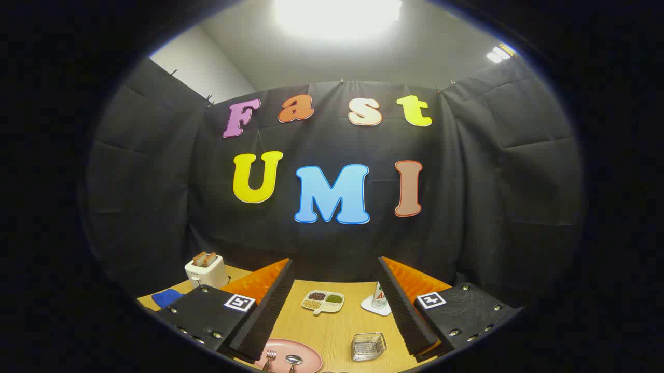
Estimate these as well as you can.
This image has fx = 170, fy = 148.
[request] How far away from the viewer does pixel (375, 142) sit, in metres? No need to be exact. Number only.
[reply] 0.78
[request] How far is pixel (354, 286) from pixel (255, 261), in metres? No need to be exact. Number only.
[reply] 0.54
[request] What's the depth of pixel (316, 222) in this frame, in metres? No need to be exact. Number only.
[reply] 0.78
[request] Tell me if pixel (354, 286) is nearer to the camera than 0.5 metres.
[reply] nope
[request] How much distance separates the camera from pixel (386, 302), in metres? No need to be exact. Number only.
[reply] 0.48
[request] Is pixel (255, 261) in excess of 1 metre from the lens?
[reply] nope
